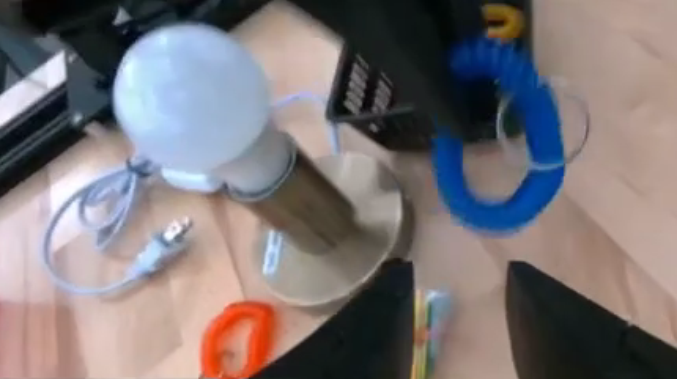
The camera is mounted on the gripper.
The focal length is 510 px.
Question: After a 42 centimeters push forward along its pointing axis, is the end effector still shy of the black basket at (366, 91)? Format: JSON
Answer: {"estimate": false}

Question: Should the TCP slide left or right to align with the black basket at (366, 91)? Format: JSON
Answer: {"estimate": "left"}

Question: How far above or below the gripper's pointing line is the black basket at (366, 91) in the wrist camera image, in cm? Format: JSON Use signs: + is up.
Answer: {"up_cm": 1.1}

